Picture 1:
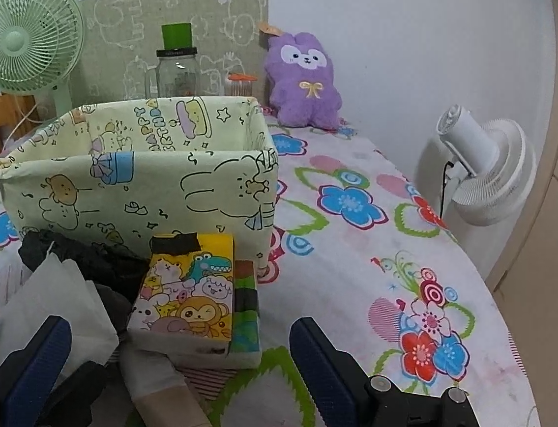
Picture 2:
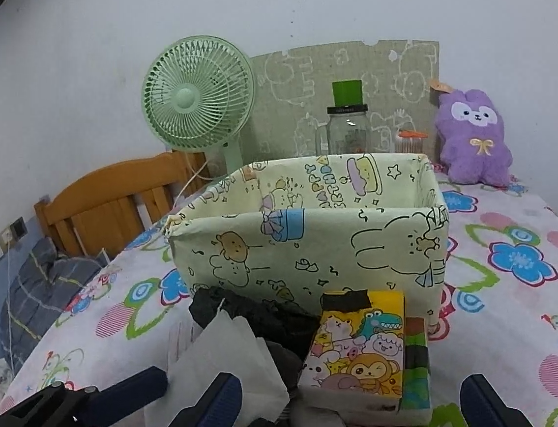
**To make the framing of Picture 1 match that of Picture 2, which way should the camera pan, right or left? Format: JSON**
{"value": "left"}

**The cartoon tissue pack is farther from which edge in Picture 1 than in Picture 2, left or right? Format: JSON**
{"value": "right"}

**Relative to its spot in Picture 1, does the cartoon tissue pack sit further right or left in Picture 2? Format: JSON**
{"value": "right"}

